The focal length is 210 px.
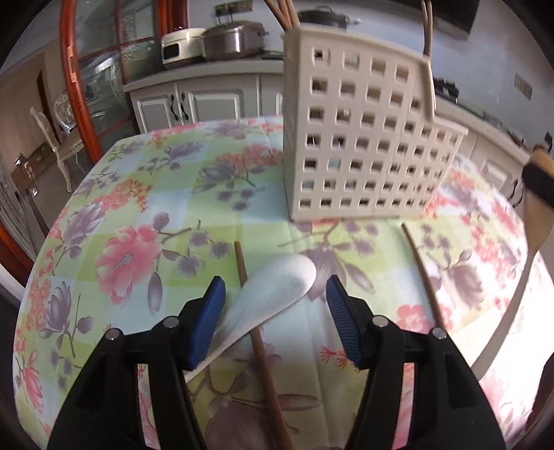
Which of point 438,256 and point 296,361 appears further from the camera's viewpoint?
point 438,256

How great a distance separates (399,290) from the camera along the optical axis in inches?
5.51

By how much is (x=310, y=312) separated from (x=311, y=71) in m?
0.145

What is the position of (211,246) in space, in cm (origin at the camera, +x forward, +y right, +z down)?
(16.7, -5.2, 1.5)

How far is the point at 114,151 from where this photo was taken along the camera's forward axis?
0.311 metres

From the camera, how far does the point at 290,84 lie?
12.0 centimetres

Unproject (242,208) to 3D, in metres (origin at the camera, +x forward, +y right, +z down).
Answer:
(0.197, -0.031, -0.018)

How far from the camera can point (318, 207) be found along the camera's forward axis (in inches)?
6.69

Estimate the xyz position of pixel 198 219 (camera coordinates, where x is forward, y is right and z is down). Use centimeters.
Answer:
(18.7, -7.1, -0.8)

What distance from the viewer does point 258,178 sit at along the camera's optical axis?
229 mm

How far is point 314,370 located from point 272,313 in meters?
0.045

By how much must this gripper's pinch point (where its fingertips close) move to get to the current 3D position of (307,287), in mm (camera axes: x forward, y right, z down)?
(7, 21, 5)

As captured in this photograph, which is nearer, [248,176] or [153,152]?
[248,176]

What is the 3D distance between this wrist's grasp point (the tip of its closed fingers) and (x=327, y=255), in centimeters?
5.2

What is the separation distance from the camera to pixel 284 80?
0.147 m

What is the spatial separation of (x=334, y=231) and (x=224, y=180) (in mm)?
130

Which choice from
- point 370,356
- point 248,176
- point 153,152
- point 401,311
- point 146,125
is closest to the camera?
point 370,356

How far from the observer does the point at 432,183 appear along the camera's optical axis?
0.500ft

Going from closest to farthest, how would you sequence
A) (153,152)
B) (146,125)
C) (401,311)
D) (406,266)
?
(401,311)
(406,266)
(153,152)
(146,125)

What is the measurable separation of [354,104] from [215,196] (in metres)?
0.155

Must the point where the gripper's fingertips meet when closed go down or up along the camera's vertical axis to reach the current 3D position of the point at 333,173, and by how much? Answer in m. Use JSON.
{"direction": "up", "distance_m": 0.074}

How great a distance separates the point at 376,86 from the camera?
95mm

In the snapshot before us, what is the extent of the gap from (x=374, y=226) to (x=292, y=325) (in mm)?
117

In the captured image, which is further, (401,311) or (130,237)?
(130,237)

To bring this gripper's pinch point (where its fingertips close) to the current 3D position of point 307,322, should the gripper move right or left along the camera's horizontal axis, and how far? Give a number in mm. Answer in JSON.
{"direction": "right", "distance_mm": 20}

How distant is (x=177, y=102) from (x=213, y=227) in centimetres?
86.0

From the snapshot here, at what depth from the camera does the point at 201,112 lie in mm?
745
